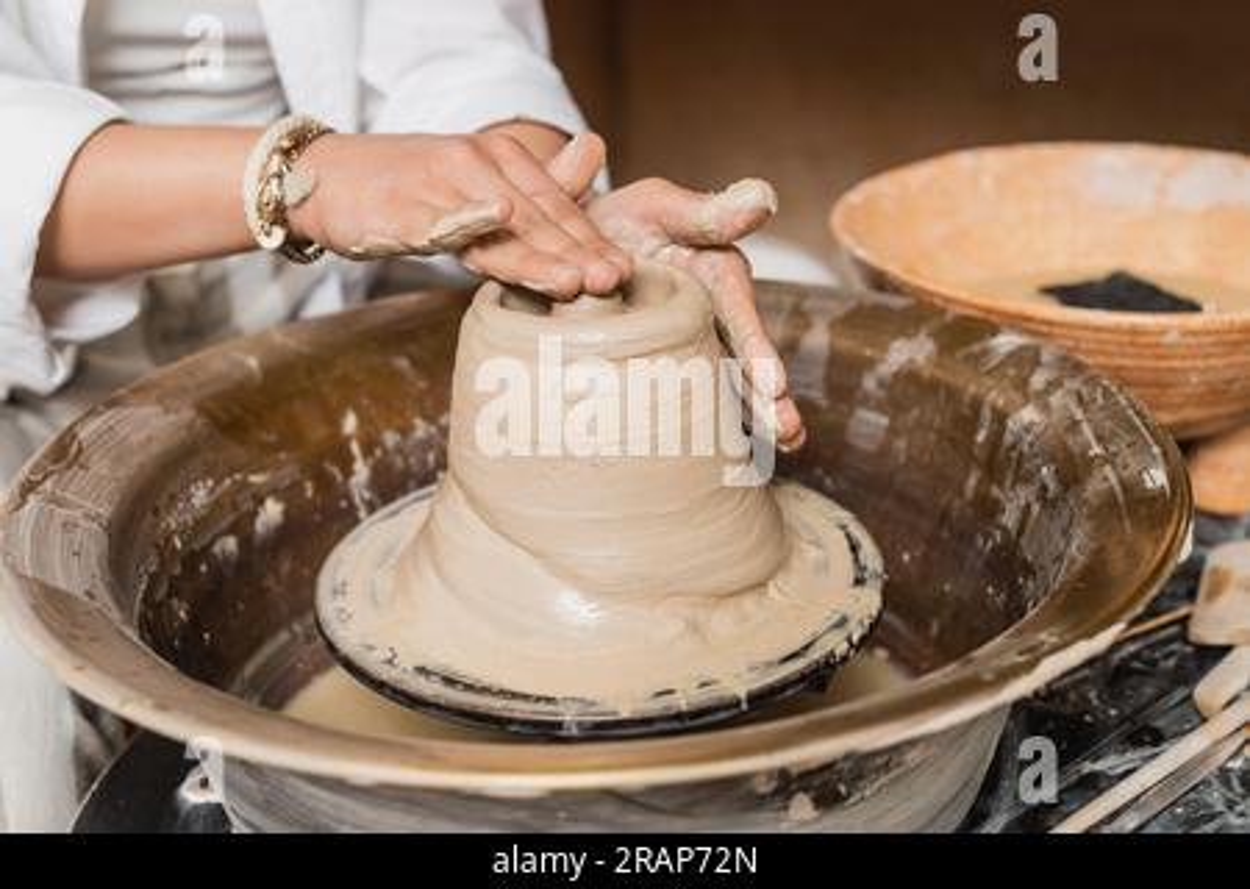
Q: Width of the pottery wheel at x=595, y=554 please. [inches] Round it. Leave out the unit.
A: 9
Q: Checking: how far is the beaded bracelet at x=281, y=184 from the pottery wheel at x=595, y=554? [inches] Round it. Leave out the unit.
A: 9
